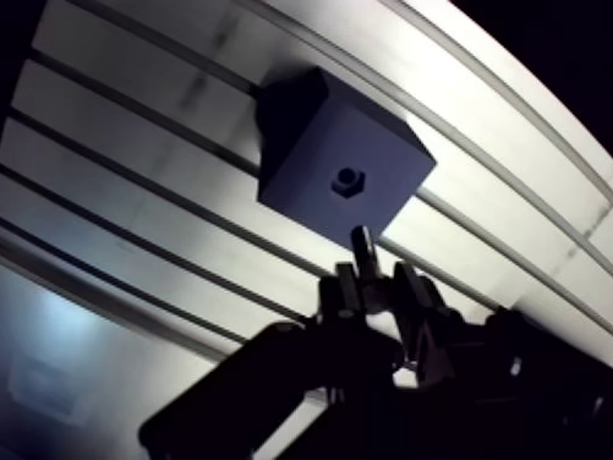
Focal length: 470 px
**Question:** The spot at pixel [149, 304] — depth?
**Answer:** about 390mm

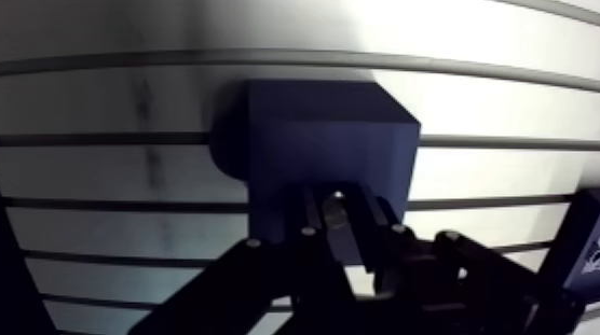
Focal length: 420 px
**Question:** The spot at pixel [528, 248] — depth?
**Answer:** about 330mm

